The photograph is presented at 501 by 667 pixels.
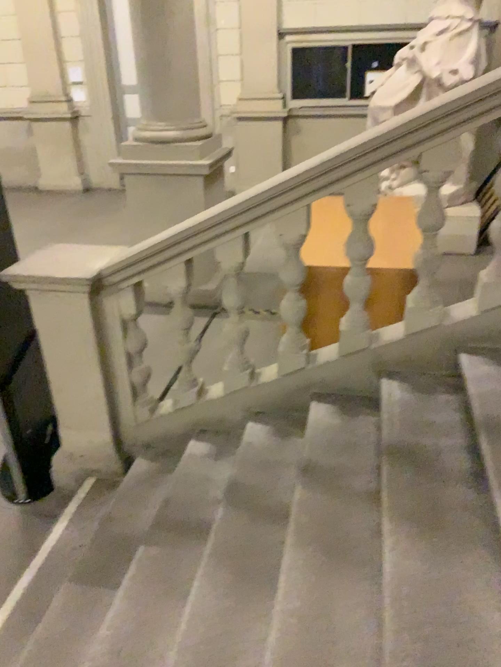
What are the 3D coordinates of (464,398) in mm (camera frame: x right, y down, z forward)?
(842, 284, 2178)

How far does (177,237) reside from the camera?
2.36 metres

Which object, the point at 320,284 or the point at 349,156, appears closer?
the point at 349,156

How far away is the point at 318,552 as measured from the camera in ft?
5.64

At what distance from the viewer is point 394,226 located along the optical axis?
3564 mm

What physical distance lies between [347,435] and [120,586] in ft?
3.42

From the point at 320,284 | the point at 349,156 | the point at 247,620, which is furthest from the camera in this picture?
the point at 320,284

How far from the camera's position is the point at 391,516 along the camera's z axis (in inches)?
65.5

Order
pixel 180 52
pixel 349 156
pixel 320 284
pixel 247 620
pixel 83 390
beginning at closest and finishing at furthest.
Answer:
pixel 247 620
pixel 349 156
pixel 320 284
pixel 83 390
pixel 180 52

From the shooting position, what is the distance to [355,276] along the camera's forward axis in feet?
7.64

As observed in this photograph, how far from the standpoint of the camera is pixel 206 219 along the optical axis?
230 cm

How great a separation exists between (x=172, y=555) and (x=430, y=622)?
40.9 inches

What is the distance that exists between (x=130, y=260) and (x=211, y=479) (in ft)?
3.37

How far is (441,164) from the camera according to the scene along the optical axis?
2047mm

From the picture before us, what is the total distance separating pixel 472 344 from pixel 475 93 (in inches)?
38.9

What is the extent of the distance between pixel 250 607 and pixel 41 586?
1.09m

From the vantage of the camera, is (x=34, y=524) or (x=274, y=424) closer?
(x=274, y=424)

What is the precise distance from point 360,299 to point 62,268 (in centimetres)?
132

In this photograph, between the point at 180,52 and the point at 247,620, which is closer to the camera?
the point at 247,620

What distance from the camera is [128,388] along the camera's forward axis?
2.88 m

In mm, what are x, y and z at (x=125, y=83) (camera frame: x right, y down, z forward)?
(-1037, -2031, 4645)

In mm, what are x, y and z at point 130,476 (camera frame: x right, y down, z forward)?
(-579, 734, 2709)

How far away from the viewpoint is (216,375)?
107 inches
